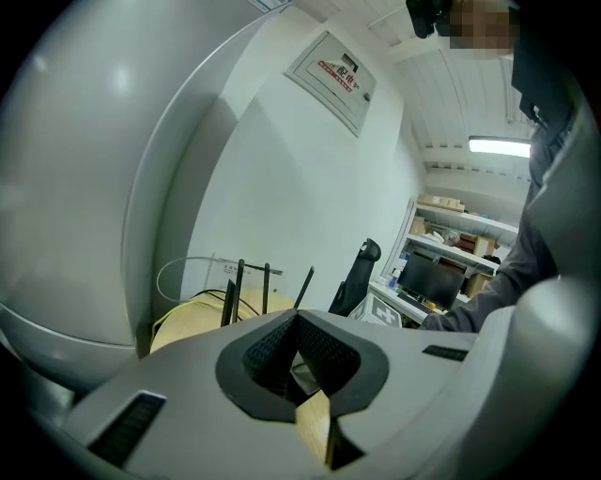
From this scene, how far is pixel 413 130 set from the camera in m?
1.460

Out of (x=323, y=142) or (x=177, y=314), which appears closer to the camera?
(x=177, y=314)

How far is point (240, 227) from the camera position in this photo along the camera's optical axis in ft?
1.693

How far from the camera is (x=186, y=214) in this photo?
0.460 metres

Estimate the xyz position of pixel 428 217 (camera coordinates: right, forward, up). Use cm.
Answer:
(195.4, 169.7, 32.8)

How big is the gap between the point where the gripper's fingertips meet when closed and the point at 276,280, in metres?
0.534

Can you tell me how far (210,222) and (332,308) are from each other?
1.027m

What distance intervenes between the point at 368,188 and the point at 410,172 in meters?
1.510

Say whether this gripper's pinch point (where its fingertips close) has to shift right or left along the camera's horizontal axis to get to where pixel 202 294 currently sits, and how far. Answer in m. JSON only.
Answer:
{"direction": "left", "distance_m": 0.319}

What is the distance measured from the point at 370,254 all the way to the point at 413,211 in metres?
1.223

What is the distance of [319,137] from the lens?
0.563 metres

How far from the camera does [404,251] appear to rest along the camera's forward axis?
174.2 cm

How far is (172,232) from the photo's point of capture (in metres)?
0.504

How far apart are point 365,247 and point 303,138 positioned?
90.6 centimetres

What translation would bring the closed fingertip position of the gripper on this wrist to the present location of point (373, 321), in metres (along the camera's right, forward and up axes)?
(0.085, 0.042, -0.051)

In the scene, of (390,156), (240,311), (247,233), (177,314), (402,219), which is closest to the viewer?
(177,314)

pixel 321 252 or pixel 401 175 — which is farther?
pixel 401 175

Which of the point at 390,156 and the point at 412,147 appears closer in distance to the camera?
the point at 390,156

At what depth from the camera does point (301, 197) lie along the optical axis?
0.609 m

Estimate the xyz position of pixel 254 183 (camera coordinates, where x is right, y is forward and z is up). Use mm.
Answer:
(-170, 494, 207)

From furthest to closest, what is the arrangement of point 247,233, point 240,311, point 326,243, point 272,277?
1. point 326,243
2. point 272,277
3. point 247,233
4. point 240,311

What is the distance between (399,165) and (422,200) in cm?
62.3

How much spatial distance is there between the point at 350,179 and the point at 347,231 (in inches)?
11.76

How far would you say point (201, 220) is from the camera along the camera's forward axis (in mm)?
438

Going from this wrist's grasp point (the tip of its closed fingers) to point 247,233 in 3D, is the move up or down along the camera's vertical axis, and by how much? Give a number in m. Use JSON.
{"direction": "up", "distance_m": 0.072}

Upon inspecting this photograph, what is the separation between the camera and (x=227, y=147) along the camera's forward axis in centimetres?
40.9

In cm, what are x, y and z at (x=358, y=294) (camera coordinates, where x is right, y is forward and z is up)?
(53.3, 118.5, -51.4)
